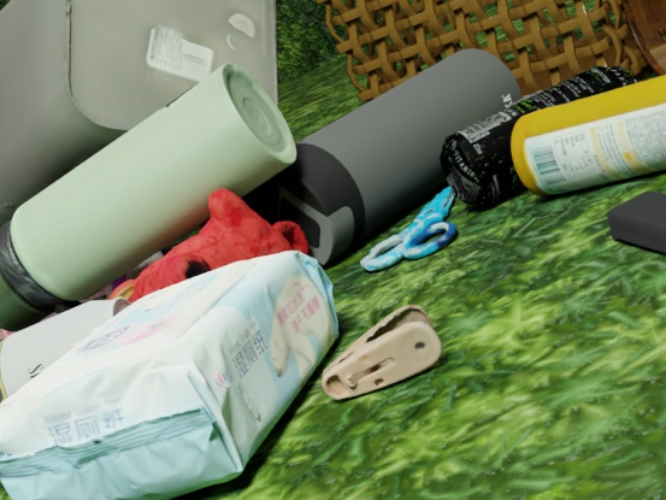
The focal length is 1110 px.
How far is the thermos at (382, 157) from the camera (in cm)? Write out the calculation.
Edge pixels: (271, 220), (498, 58)
Physical size across the line of sight ~ 20.8 cm
Size in pixels = sqrt((498 - 271)**2 + (220 - 58)**2) = 279 px
Distance from the camera = focal length * physical size / size in pixels = 1110 * 20.8 / 279 = 82.8 cm
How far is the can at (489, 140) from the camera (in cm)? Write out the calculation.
Edge pixels: (446, 181), (636, 81)
Physical size across the line of sight ~ 14.3 cm
Size in pixels = sqrt((636 - 446)**2 + (181 - 81)**2) = 215 px
Distance from the camera = focal length * physical size / size in pixels = 1110 * 14.3 / 215 = 73.8 cm
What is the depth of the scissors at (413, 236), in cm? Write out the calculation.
Edge pixels: (363, 268), (454, 192)
Physical size across the line of sight ~ 7.9 cm
Size in pixels = sqrt((454 - 363)**2 + (268 - 192)**2) = 119 px
Distance from the camera = focal length * physical size / size in pixels = 1110 * 7.9 / 119 = 73.7 cm
